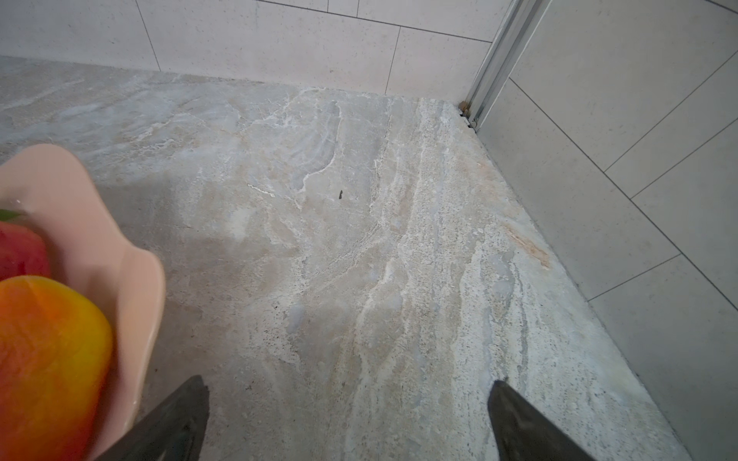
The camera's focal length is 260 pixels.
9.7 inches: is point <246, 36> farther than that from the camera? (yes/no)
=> Yes
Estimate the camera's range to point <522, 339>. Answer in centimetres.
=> The distance between the lens and point <522, 339> is 19.5 centimetres.
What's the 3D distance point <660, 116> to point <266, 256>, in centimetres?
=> The real-world distance between point <660, 116> and point <266, 256> is approximately 34.9 centimetres.
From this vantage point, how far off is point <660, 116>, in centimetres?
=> Relative to the camera, point <660, 116> sits at a depth of 22.3 centimetres.
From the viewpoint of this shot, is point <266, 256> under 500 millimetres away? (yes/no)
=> Yes
